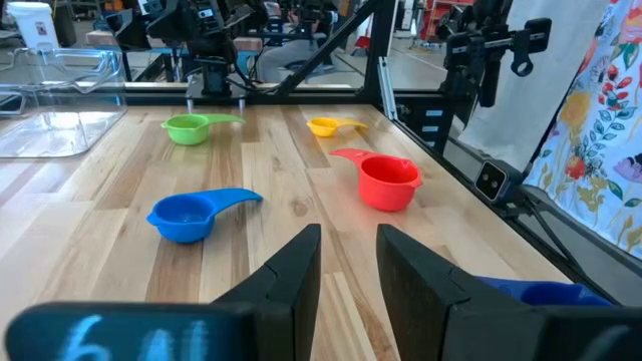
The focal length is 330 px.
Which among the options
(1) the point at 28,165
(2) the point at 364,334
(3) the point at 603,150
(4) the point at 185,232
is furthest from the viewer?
(3) the point at 603,150

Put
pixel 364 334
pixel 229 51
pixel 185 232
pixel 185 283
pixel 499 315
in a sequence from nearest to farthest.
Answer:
pixel 499 315 → pixel 364 334 → pixel 185 283 → pixel 185 232 → pixel 229 51

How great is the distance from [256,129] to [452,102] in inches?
21.12

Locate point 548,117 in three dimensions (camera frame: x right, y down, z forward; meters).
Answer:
(1.478, -0.428, 2.113)

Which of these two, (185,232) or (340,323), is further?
(185,232)

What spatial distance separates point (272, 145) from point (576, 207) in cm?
218.5

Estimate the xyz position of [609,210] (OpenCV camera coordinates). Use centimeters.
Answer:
(160.8, 15.2, 180.5)

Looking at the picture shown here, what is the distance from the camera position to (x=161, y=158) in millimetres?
486

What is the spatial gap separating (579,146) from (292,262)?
7.891 ft

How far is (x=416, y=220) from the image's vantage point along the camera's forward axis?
40.1cm

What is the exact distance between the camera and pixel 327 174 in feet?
1.575

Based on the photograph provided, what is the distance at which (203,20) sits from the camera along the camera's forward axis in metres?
0.503

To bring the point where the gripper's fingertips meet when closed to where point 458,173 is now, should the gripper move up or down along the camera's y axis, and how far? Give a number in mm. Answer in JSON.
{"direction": "up", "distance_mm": 33}

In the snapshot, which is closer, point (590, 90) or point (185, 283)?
point (185, 283)

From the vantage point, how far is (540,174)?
2.204 m

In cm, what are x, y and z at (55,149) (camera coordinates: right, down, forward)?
(-40.2, -5.0, 48.3)

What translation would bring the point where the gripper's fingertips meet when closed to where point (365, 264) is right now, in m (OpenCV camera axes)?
(0.033, 0.063, 0.219)

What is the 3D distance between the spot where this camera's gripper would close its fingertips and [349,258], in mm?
233

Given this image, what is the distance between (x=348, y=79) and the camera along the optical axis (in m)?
0.910

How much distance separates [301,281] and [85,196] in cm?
43.2

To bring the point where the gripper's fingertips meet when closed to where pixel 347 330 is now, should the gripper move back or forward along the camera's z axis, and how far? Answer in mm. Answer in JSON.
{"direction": "forward", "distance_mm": 154}

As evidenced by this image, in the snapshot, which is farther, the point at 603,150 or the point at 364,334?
the point at 603,150

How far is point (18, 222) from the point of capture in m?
0.344

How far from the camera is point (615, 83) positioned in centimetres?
170.2

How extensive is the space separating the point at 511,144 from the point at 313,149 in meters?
2.379

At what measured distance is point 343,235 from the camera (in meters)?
0.366
